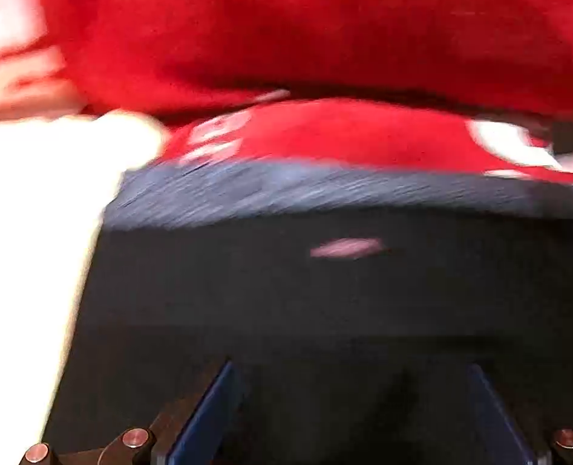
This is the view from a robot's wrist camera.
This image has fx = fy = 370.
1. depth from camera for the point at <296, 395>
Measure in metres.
Somewhere near 0.149 m.
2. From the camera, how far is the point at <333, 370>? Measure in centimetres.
Close to 15.2 cm.
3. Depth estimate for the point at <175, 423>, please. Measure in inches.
Roughly 3.2 in from the viewpoint.
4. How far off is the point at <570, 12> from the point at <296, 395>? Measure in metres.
Roughly 0.263 m.
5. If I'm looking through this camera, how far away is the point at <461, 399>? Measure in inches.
Close to 5.6 in.
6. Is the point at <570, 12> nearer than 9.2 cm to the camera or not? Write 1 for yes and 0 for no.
0
